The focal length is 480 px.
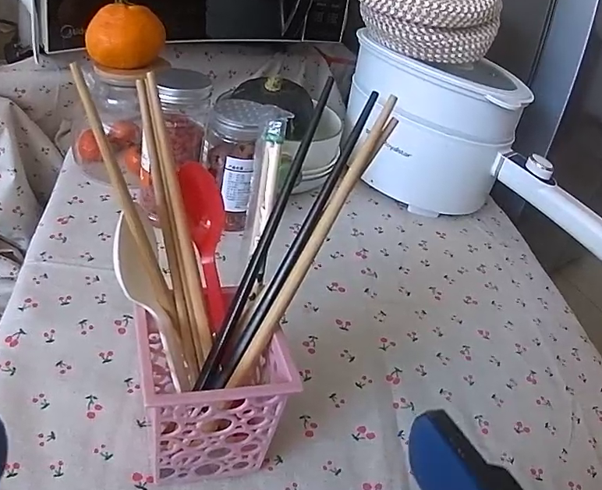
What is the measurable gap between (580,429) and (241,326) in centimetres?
33.8

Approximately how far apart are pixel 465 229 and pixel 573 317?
0.18m

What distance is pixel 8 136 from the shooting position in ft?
1.60

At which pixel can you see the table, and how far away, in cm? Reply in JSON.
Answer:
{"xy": [423, 289], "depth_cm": 47.2}

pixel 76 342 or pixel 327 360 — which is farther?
pixel 327 360

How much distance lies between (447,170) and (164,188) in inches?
15.25

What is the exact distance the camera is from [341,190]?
23.8 cm

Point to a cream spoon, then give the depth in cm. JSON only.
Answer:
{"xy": [136, 277], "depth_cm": 23.0}

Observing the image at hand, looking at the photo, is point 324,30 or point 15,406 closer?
point 15,406

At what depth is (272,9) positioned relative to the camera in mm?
626

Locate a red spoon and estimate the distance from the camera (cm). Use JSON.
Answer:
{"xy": [206, 211], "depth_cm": 24.6}

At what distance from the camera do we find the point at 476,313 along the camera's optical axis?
0.46 metres

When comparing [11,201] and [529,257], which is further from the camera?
[529,257]

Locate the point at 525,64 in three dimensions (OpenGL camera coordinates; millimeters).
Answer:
(353, 274, -642)

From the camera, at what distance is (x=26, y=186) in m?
0.54

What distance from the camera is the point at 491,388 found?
386mm

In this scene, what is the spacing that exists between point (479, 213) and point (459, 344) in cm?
26.1

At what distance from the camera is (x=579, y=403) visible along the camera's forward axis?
39.0 cm

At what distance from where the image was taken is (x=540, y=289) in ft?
1.71

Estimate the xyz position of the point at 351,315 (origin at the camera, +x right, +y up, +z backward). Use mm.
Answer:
(45, -61, -419)

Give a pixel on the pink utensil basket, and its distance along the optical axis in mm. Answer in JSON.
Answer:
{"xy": [220, 410], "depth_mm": 222}
